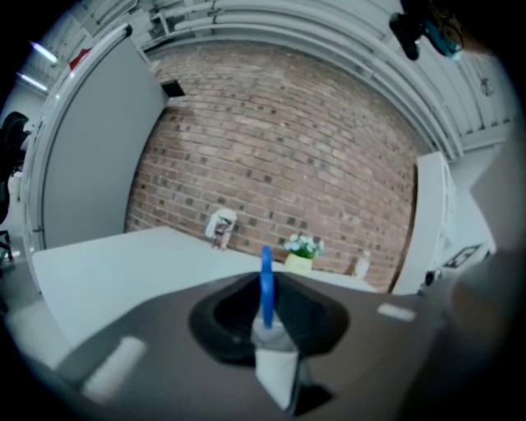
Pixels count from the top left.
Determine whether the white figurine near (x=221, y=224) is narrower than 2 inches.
No.
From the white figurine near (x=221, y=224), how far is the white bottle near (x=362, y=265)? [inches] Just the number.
31.9
